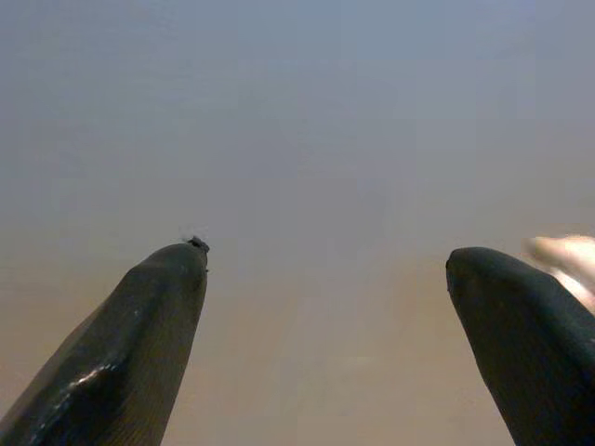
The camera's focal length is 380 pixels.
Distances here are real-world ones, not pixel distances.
Query: how far away is point (x=581, y=316) from point (x=383, y=53)
Result: The distance is about 14.3 centimeters.
Query: Could you check if point (x=581, y=316) is closer to the camera than 10 centimeters?
Result: Yes.
Query: what is distance of point (x=383, y=53) to the camera
Result: Point (x=383, y=53) sits about 17.1 centimeters away.
Query: Figure out whether point (x=542, y=342) or point (x=326, y=123) is nearer the camera.
Result: I'd say point (x=542, y=342).
Query: Give the 3D distance separating point (x=330, y=82) and point (x=527, y=307).
Result: About 13.3 centimeters, straight-line.
Query: How far would I have to move to get from point (x=542, y=342) to point (x=172, y=388) in a straight line?
Result: Straight line: 7.0 centimeters.
Query: Next: point (x=527, y=307) or point (x=330, y=82), which is closer to the camera?
Result: That would be point (x=527, y=307).
